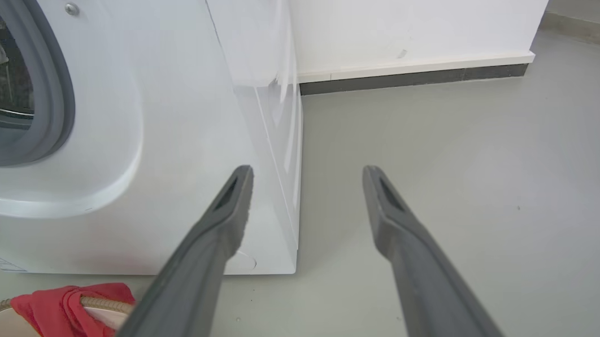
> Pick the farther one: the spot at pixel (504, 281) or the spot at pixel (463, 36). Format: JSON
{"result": "spot at pixel (463, 36)"}
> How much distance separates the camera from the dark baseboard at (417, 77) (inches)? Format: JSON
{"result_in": 32.5}
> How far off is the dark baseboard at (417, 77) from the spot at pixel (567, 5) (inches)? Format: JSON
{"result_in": 29.3}
